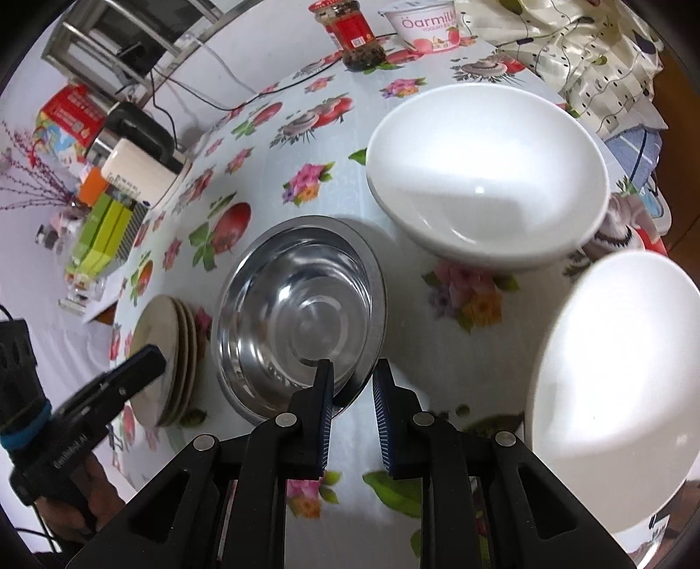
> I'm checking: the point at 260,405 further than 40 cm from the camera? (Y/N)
N
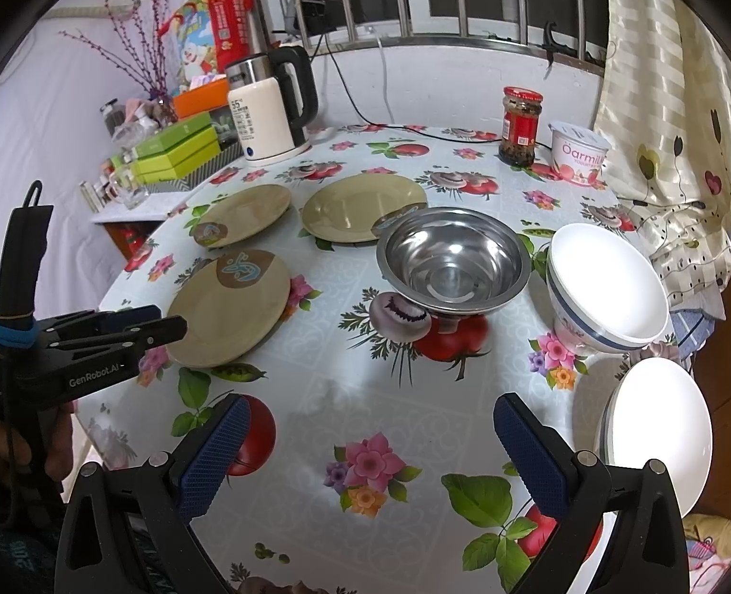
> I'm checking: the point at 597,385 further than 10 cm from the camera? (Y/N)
Y
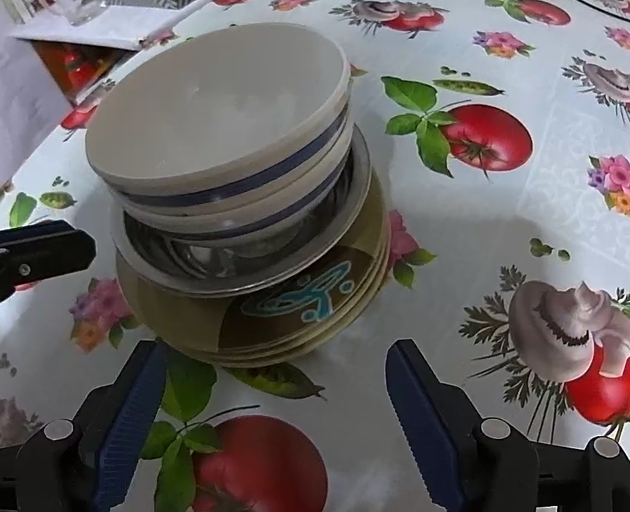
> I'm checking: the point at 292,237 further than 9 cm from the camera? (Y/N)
Y
